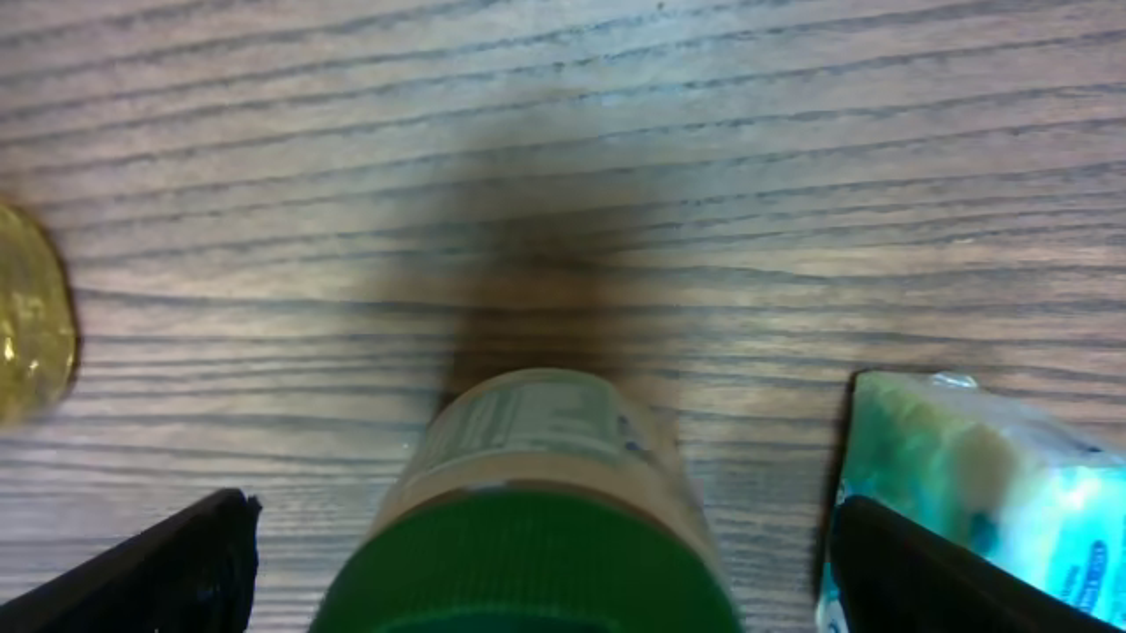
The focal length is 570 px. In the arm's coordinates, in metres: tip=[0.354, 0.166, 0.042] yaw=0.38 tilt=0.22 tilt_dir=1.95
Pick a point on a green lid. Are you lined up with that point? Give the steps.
Green lid: at (539, 530)
Where the gripper would land: (558, 413)
Offset right in the image ≈ -0.002 m
Offset up in the image ≈ 0.015 m, after correcting for the viewing angle (in raw pixels, the point is below the landing spot)
Image right, in the arm's axes = (cos(yaw), sin(yaw)) = (cos(0.38), sin(0.38)) = (0.929, 0.371)
Image up, in the arm's axes = (-sin(yaw), cos(yaw)) = (-0.371, 0.929)
Move = offset right · image right + offset up · image up = -0.002 · (0.929, 0.371) + 0.015 · (-0.371, 0.929) = (-0.007, 0.013) m
New position = tip + move = (0.354, 0.166) + (-0.007, 0.013) = (0.347, 0.179) m
Distance to move = √((-0.007)² + 0.013²) = 0.015 m
Lined up (within 0.02 m)? 0.015 < 0.02, so yes
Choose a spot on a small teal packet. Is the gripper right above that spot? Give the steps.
Small teal packet: at (984, 475)
Where the gripper would land: (558, 413)
Offset right in the image ≈ 0.075 m
Offset up in the image ≈ 0.007 m, after correcting for the viewing angle (in raw pixels, the point is below the landing spot)
Image right, in the arm's axes = (cos(yaw), sin(yaw)) = (cos(0.38), sin(0.38)) = (0.929, 0.371)
Image up, in the arm's axes = (-sin(yaw), cos(yaw)) = (-0.371, 0.929)
Move = offset right · image right + offset up · image up = 0.075 · (0.929, 0.371) + 0.007 · (-0.371, 0.929) = (0.067, 0.034) m
New position = tip + move = (0.354, 0.166) + (0.067, 0.034) = (0.421, 0.200) m
Distance to move = √(0.067² + 0.034²) = 0.075 m
Lined up (within 0.02 m)? 0.075 ≥ 0.02, so no
